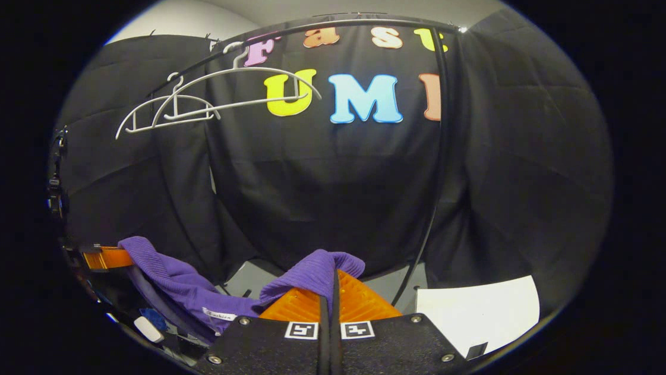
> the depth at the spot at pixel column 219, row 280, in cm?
105.3 cm
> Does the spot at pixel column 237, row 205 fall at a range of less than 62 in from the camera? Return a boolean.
True
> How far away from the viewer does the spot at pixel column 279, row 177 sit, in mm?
1006 mm
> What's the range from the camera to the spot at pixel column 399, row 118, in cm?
84.5 cm
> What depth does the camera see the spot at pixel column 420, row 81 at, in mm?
764 mm
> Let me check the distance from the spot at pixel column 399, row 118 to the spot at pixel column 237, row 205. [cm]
107.8 cm
